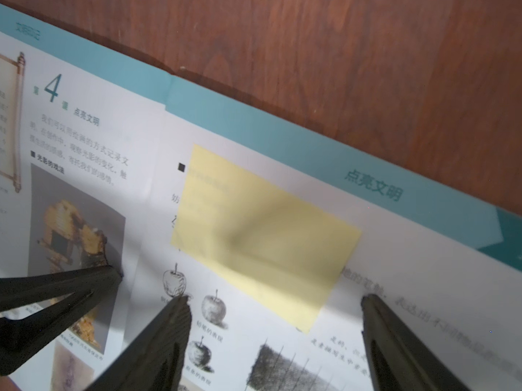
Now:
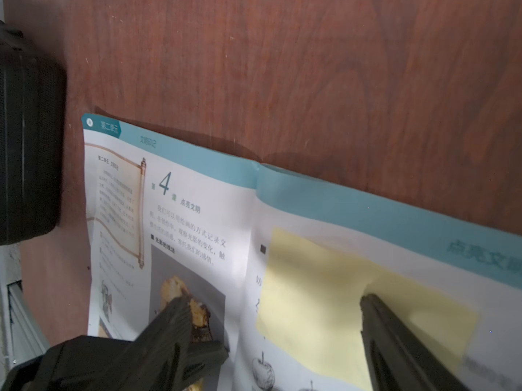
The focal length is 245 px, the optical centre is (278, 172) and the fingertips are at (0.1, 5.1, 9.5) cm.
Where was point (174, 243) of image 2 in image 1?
[63, 162]
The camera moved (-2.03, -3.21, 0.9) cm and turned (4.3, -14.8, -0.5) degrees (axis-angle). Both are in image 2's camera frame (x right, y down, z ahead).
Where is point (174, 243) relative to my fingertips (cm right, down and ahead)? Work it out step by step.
Match in image 1: (63, 162)
Lens distortion: small, but non-square pixels can throw off triangulation
Depth ≈ 16.4 cm
Right of the camera ≈ -7.0 cm
Down from the camera ≈ 4.4 cm
From the fingertips = (right, down, depth) - fingertips = (-7.0, 4.4, 16.4) - (0.1, 5.1, 9.5) = (-7.1, -0.7, 6.9) cm
Between the fingers? no
